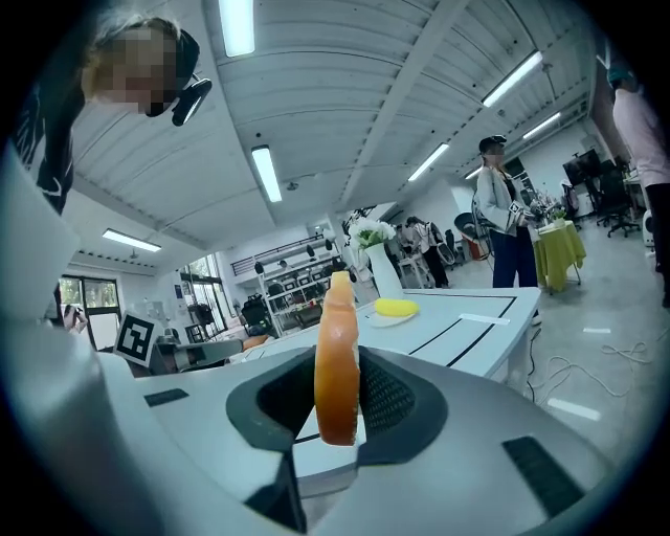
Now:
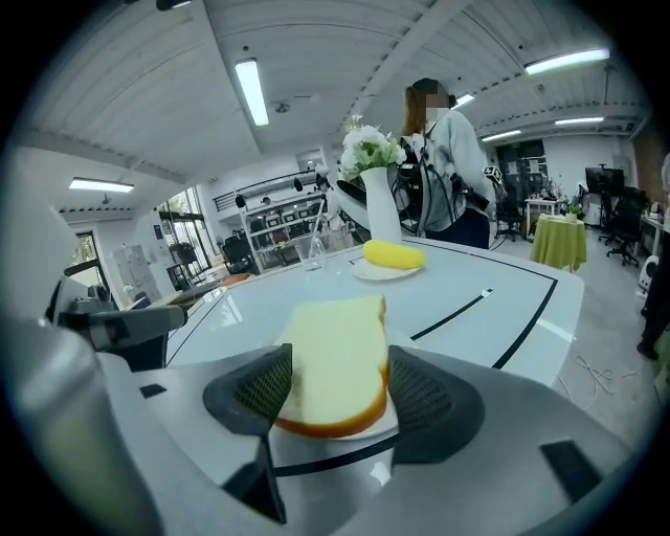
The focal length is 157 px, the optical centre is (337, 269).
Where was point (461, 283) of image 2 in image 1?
[443, 317]
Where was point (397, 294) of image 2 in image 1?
[400, 333]
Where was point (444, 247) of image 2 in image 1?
[434, 293]
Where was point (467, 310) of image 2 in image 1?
[443, 333]
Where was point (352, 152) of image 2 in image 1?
[354, 240]
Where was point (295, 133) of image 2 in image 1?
[304, 205]
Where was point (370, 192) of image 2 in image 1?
[373, 262]
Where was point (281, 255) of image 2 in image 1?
[298, 317]
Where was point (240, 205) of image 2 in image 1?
[258, 271]
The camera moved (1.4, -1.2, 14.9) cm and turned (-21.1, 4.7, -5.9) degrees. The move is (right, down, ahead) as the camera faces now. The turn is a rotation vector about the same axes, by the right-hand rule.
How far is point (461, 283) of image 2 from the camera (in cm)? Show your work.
Match in image 1: (443, 317)
Lens distortion: too large to triangulate
Depth ≈ 21.7 cm
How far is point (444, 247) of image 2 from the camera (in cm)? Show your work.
Match in image 1: (434, 293)
Lens distortion: too large to triangulate
Depth ≈ 37.5 cm
